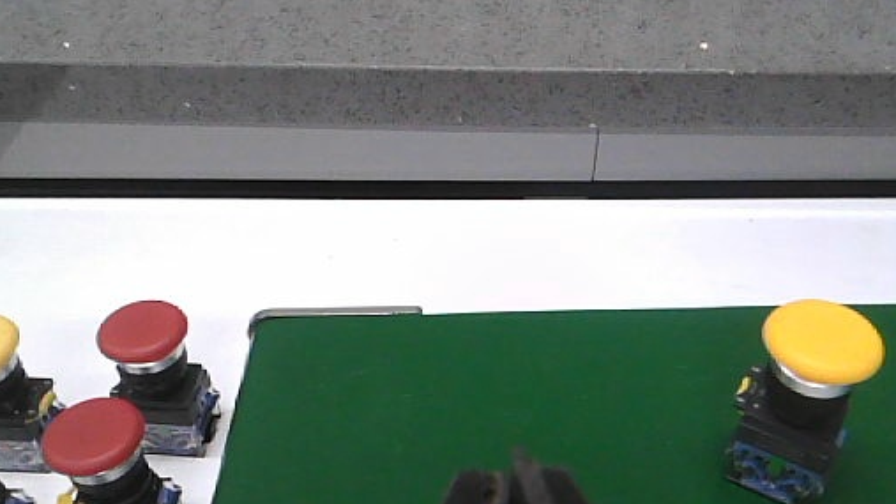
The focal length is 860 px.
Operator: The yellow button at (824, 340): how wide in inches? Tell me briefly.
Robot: Around 1.5 in, I'd say.
